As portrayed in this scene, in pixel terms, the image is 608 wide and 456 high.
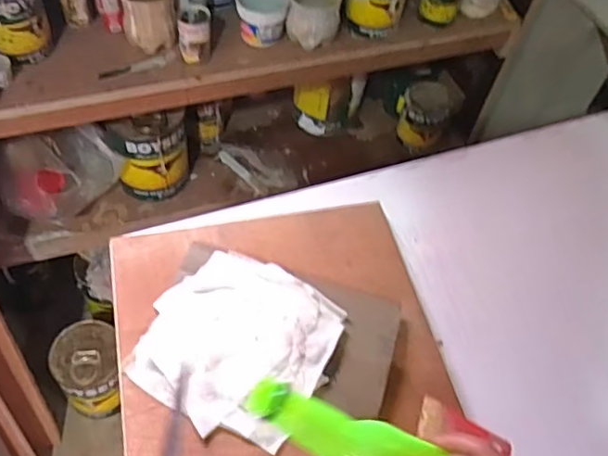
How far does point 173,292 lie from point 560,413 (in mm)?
397

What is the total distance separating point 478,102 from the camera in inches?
55.47

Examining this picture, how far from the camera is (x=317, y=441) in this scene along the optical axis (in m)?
0.415

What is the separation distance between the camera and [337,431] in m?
0.419

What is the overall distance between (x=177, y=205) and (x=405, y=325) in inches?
31.76

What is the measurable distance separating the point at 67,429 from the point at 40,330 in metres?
0.335

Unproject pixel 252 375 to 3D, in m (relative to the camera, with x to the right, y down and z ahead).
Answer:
(-0.048, 0.138, 0.546)

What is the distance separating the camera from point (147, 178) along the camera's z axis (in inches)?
48.54

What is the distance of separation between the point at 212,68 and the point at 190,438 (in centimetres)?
70.4

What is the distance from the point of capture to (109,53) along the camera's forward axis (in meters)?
1.026

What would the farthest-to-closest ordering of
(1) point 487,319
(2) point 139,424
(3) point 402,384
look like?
(1) point 487,319
(3) point 402,384
(2) point 139,424

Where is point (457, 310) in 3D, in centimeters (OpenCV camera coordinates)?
(16.3, 8.9, 65.1)

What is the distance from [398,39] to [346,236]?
0.634m

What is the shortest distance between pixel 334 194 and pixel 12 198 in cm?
72.4

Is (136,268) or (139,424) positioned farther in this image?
(136,268)

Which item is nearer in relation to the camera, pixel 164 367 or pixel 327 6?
pixel 164 367

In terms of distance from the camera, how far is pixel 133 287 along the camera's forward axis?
59.3 centimetres

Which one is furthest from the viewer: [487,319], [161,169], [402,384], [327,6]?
[161,169]

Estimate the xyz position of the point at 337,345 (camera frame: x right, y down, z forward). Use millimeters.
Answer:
(31, 111, 563)

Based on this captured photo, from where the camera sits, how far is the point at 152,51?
1.017 meters

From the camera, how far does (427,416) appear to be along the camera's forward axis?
555 millimetres

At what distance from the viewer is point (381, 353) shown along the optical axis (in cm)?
57.0

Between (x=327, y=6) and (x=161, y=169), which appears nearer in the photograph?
(x=327, y=6)
